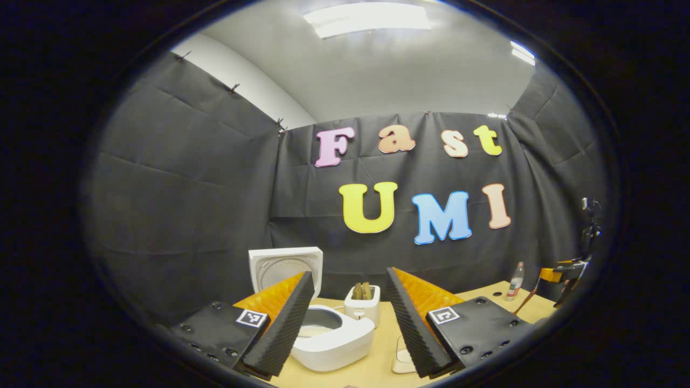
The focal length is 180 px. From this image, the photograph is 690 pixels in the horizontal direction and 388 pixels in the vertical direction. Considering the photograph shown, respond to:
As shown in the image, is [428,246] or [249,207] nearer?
[428,246]

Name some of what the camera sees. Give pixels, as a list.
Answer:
- rice cooker (331, 337)

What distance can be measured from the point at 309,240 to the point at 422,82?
8.872ft

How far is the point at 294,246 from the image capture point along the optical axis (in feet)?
3.58

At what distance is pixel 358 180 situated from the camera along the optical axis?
1.11 meters

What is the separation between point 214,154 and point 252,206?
0.48 meters

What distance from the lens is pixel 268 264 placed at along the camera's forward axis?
0.46 m

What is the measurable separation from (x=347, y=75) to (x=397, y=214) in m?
2.44

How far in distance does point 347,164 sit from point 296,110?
7.715 ft

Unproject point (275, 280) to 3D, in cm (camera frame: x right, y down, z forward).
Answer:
(-23.1, 31.9, 47.7)

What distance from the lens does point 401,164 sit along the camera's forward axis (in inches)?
41.65

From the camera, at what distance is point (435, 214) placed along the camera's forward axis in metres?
0.91

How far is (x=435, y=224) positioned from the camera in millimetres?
897

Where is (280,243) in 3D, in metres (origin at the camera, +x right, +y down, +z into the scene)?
(-0.460, 0.381, 1.126)

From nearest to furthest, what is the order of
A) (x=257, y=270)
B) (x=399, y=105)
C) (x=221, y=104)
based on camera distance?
(x=257, y=270)
(x=221, y=104)
(x=399, y=105)

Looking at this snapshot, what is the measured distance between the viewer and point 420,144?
1057mm

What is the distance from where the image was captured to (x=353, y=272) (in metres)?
0.94

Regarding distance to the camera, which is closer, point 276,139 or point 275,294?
point 275,294
